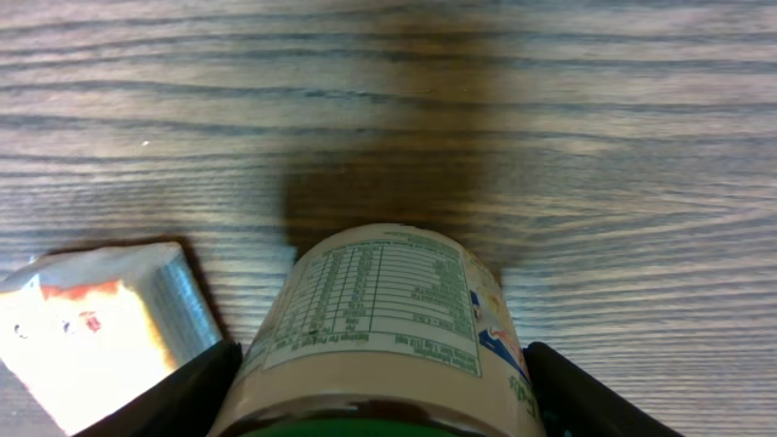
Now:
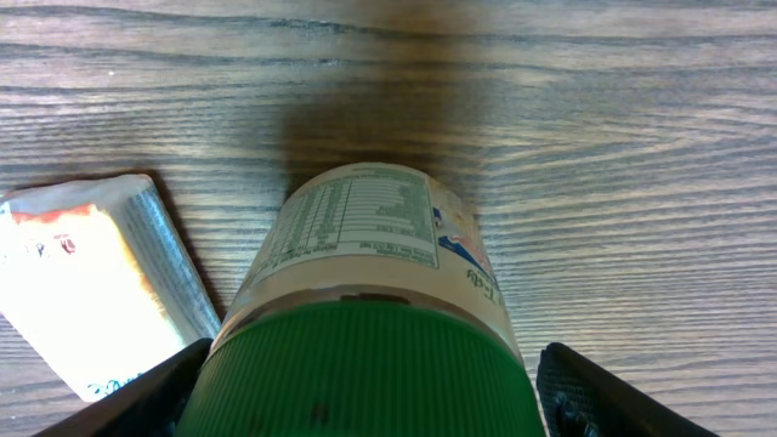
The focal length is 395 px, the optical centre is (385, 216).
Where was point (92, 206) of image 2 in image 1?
[120, 283]
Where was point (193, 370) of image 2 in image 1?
on the gripper
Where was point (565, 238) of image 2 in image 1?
[619, 312]
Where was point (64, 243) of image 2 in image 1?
[90, 320]
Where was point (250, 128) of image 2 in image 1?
[282, 196]
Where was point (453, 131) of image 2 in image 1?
[497, 201]
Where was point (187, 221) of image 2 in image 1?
[215, 287]
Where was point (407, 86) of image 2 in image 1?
[448, 156]
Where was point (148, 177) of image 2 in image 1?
[178, 245]
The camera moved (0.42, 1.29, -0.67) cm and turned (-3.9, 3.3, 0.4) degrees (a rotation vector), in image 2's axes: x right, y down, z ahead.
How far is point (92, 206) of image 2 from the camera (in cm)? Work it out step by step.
Same point in image 1: (120, 283)
Lens distortion: small
Without the rotation = (120, 283) rotated by (3.9, -3.3, -0.4) degrees = (89, 260)
Disparity in y = 260 - 206 = 54 px
Pixels from centre = 260 - 216 = 44 px
Depth = (focal length * move down - pixels from centre * move ahead) / disparity = (395 * 1.29 - 44 * (-0.67)) / 54 = (509.55 - (-29.48)) / 54 = 539.03 / 54 = 10.0 cm
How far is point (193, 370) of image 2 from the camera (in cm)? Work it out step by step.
Same point in image 1: it moves with the camera, so can't triangulate
Depth by eye: about 8.0 cm
